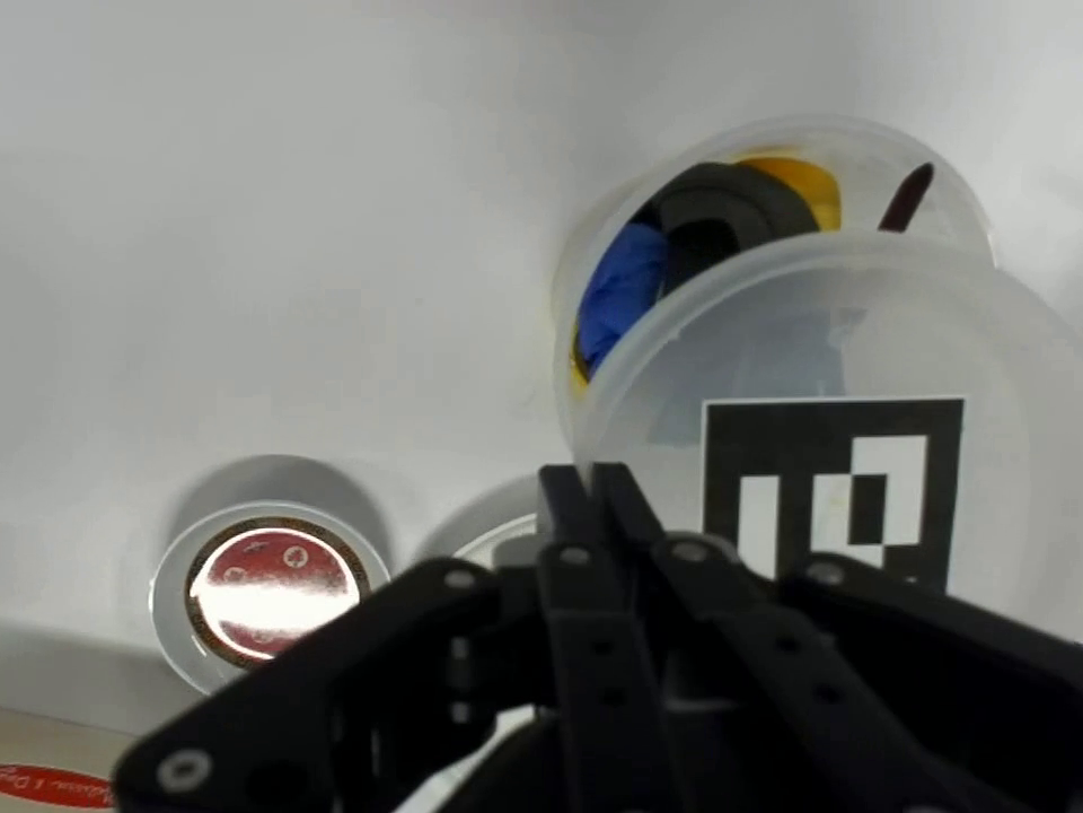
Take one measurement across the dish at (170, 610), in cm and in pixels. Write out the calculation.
Real size ≈ 7.9 cm
Opposite edges: (159, 638), (341, 521)
Size in pixels = √((341 − 159)² + (638 − 521)²) = 216 px
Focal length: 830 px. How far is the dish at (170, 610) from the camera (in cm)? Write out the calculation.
Distance = focal length × real size / size in pixels = 830 × 7.9 / 216 = 30.4 cm
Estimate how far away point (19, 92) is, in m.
0.247
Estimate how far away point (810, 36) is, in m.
0.258
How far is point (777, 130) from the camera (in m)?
0.262
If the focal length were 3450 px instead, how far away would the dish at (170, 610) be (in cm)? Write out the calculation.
Distance = focal length × real size / size in pixels = 3450 × 7.9 / 216 = 126.2 cm
